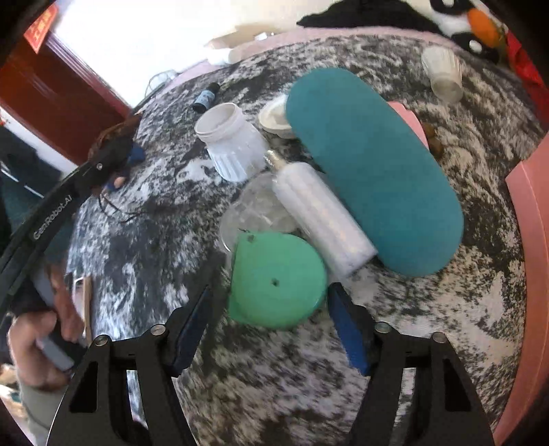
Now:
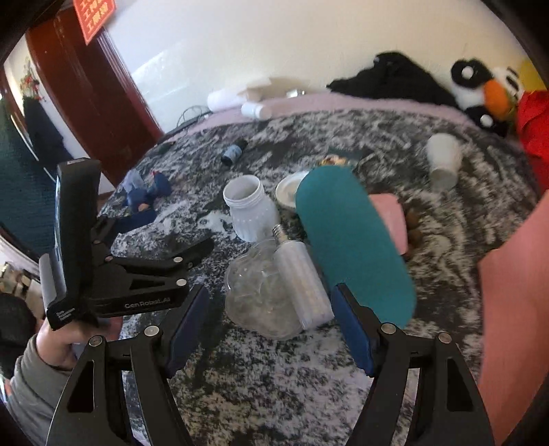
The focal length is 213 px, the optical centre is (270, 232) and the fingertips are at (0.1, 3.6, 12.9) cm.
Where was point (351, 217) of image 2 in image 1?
[365, 116]
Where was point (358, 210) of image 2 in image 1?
[371, 109]
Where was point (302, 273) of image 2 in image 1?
[317, 201]
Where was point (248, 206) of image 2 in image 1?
[227, 135]
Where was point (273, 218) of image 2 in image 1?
[261, 147]
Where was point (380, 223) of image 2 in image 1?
[402, 121]
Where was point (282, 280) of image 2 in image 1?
[292, 218]
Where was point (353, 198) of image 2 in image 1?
[362, 96]
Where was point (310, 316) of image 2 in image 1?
[343, 256]
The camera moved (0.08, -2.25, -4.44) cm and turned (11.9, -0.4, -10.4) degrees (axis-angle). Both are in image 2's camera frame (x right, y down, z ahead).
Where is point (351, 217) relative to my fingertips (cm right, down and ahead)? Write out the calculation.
Match in image 1: (365, 116)
Lens distortion: too large to triangulate
Estimated depth ≈ 15.0 cm
Right of the camera ≈ 6.1 cm
Down from the camera ≈ -1.2 cm
From the fingertips = (right, down, depth) - fingertips = (6.1, -1.2, 15.0) - (0.1, 3.6, 12.9) = (6.0, -4.8, 2.1) cm
Is that point where the fingertips would close? no
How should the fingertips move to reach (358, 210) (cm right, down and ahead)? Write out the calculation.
Match in image 1: (371, 109)
Lens distortion: too large to triangulate
Estimated depth ≈ 14.9 cm
Right of the camera ≈ 6.6 cm
Down from the camera ≈ -1.7 cm
From the fingertips = (right, down, depth) - fingertips = (6.6, -1.7, 14.9) - (0.1, 3.6, 12.9) = (6.5, -5.3, 2.0) cm
Is that point where the fingertips would close? no
